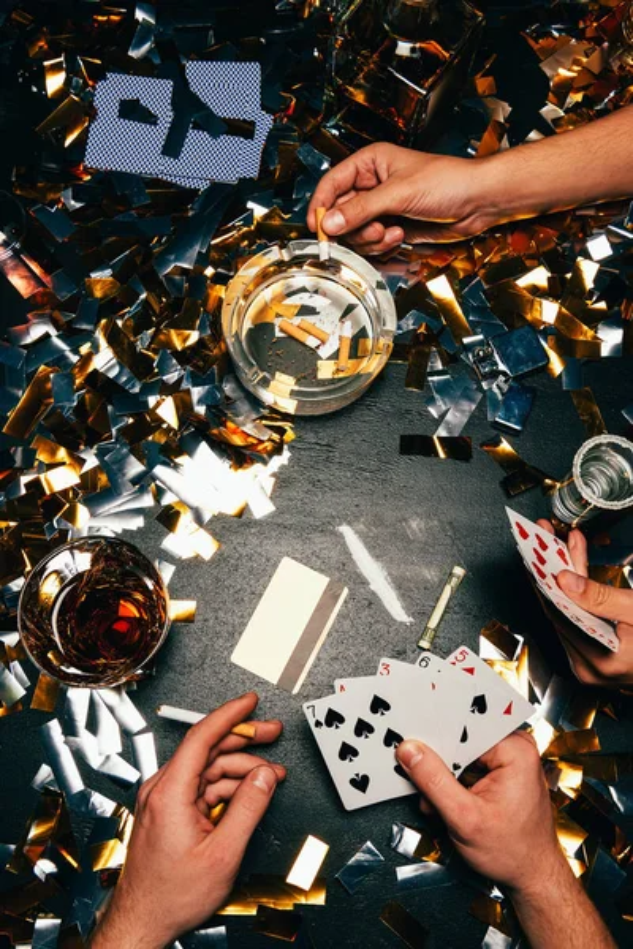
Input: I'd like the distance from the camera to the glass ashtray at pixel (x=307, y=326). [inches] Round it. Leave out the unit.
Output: 32
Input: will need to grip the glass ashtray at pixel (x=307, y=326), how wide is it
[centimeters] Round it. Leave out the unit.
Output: 12
